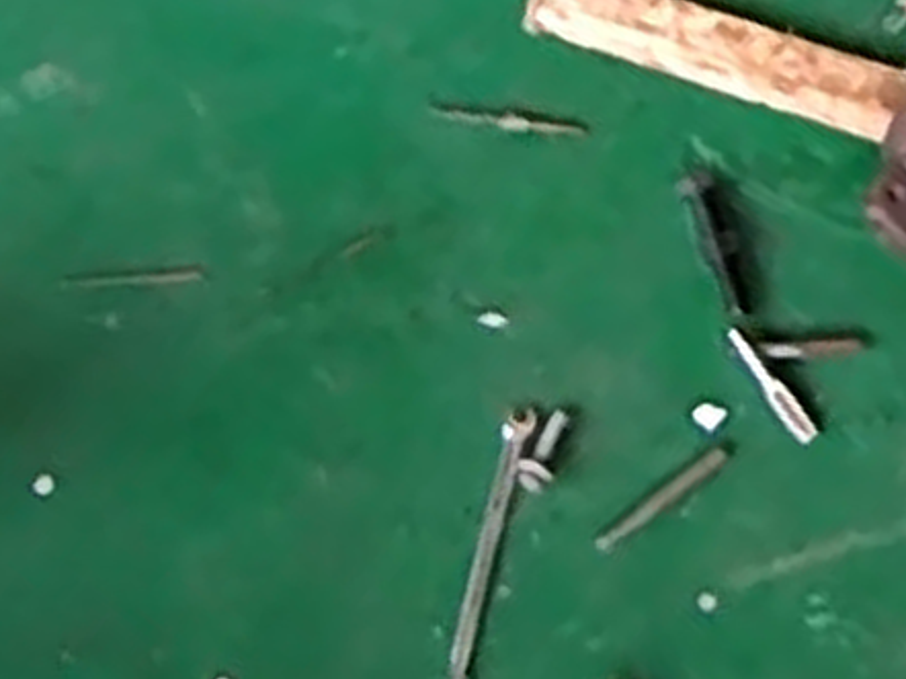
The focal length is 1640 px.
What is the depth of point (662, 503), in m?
0.711
